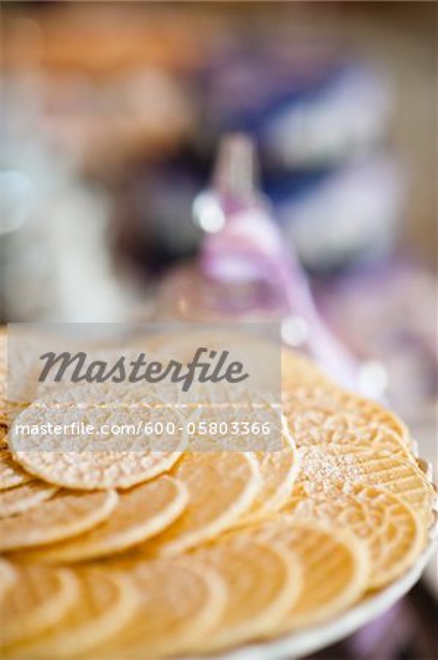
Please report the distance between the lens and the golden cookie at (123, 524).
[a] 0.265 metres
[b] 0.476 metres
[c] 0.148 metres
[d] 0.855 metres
d
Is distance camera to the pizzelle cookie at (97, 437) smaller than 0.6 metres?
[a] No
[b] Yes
a
